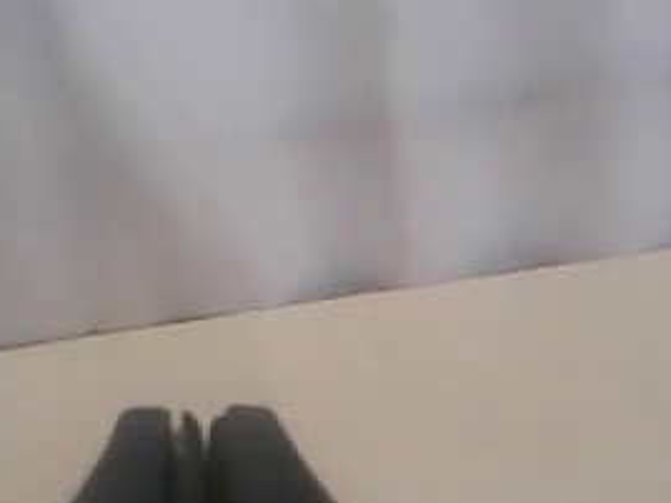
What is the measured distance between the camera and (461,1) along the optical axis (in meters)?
0.689

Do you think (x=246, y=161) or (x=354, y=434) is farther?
(x=246, y=161)

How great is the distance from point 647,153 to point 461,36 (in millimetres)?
136

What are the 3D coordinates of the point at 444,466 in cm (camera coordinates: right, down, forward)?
(4.7, 9.5, 55.4)

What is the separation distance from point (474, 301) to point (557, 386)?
108 mm

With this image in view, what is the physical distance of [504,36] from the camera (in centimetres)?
70.1

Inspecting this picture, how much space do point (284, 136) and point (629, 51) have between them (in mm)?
202

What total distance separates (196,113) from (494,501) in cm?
27.6

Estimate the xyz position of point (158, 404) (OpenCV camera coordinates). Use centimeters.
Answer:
(-9.0, 7.8, 62.3)

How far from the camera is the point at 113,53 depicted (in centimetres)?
65.7

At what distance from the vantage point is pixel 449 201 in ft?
2.393

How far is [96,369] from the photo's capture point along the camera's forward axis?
0.664m

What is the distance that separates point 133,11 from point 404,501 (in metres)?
0.298

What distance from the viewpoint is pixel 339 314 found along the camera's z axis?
71.1cm

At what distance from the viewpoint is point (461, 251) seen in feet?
2.436

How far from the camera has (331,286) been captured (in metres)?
0.733

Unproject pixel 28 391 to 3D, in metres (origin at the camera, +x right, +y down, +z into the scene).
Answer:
(-0.163, 0.075, 0.647)

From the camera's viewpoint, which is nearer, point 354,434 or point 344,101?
point 354,434

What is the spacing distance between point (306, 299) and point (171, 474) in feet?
2.077

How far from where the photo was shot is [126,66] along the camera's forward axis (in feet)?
2.170
